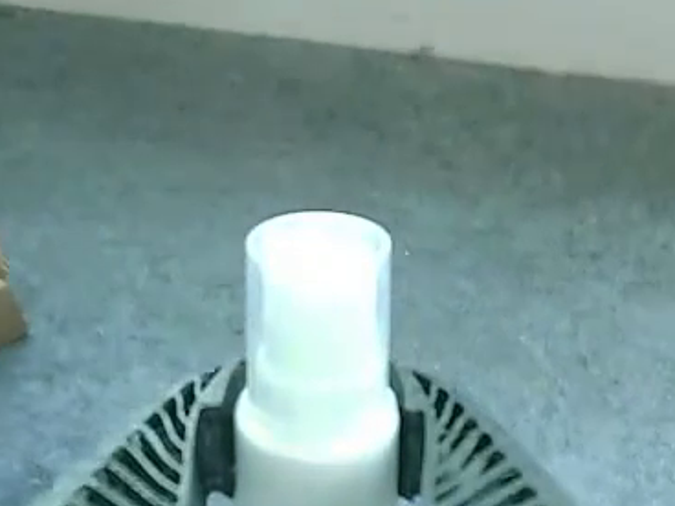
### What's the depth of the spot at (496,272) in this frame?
roughly 0.411 metres

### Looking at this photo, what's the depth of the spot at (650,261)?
roughly 0.417 metres

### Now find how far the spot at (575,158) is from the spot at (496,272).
roughly 0.094 metres

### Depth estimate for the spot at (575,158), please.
roughly 0.456 metres

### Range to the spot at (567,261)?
roughly 0.416 metres

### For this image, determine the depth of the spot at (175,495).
roughly 0.093 metres

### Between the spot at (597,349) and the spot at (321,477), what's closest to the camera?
the spot at (321,477)

